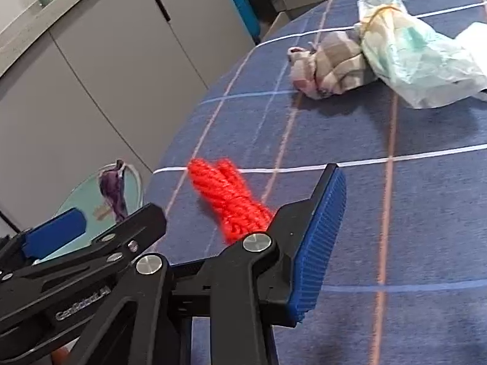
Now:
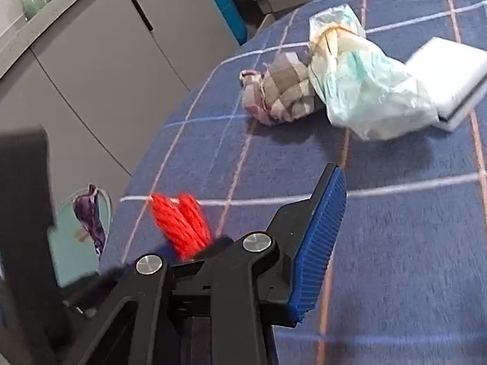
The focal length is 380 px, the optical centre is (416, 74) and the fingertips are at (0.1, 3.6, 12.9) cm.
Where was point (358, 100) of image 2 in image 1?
[418, 68]
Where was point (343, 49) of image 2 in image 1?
[398, 25]
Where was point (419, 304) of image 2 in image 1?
[476, 252]
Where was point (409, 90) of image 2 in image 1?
[466, 59]
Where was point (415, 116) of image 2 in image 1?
[467, 85]
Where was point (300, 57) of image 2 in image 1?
[350, 36]
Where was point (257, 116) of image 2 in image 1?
[305, 90]
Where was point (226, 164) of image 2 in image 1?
[271, 135]
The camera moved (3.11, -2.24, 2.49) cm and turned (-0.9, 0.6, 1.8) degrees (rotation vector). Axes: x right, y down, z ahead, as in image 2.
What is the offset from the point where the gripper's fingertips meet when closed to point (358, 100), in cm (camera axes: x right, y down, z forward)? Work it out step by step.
In image 1: (418, 68)
Lens distortion: small
Corrected for the turn = (418, 68) rotated by (0.9, -0.6, -1.8) degrees = (414, 62)
Parallax in x = 414 − 358 = 56 px
Pixels from centre = 414 − 416 = -2 px
Depth = (focal length × move right − pixels from centre × move ahead) / parallax = (380 × 3.11 − (-2) × 2.49) / 56 = (1181.8 − (-4.98)) / 56 = 1186.78 / 56 = 21.2 cm
Right of the camera = (x − centre x) × depth / focal length = (358 − 416) × 21.2 / 380 = -3.2 cm
Down from the camera = (y − centre y) × depth / focal length = (100 − 74) × 21.2 / 380 = 1.5 cm
Offset = (right, down, depth) − fingertips = (-3.2, 1.5, 21.2) − (0.1, 3.6, 12.9) = (-3.3, -2.1, 8.3) cm
Would the fingertips close on that exact spot? no
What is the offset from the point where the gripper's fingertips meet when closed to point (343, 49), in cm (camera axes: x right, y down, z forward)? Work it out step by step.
In image 1: (398, 25)
Lens distortion: small
Corrected for the turn = (398, 25) rotated by (0.9, -0.6, -1.8) degrees = (392, 20)
Parallax in x = 392 − 343 = 49 px
Pixels from centre = 392 − 416 = -24 px
Depth = (focal length × move right − pixels from centre × move ahead) / parallax = (380 × 3.11 − (-24) × 2.49) / 49 = (1181.8 − (-59.76)) / 49 = 1241.56 / 49 = 25.3 cm
Right of the camera = (x − centre x) × depth / focal length = (343 − 416) × 25.3 / 380 = -4.9 cm
Down from the camera = (y − centre y) × depth / focal length = (49 − 74) × 25.3 / 380 = -1.7 cm
Offset = (right, down, depth) − fingertips = (-4.9, -1.7, 25.3) − (0.1, 3.6, 12.9) = (-5.0, -5.3, 12.4) cm
Would the fingertips close on that exact spot? no
